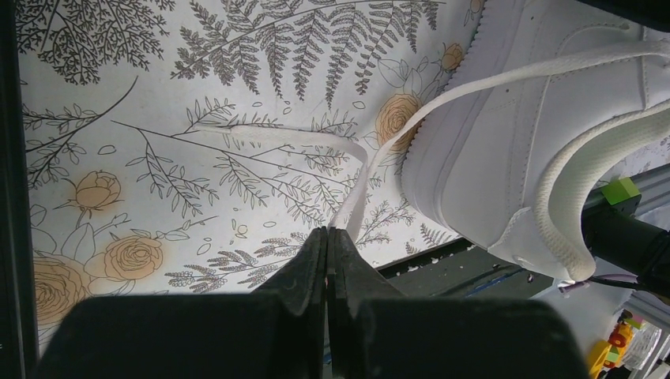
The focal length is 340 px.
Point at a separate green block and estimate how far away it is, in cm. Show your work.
Pixel: (622, 189)
Edges: (604, 197), (634, 185)
Span in the image = √((634 - 604)² + (197 - 185)²) = 32 px
True span ≈ 4.0 cm
Depth = focal length · true span / span in the image = 340 · 4.0 / 32 = 42.5 cm
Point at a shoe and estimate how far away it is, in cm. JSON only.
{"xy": [552, 104], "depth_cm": 16.4}
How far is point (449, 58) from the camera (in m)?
0.227
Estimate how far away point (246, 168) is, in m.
0.186
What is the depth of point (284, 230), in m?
0.213
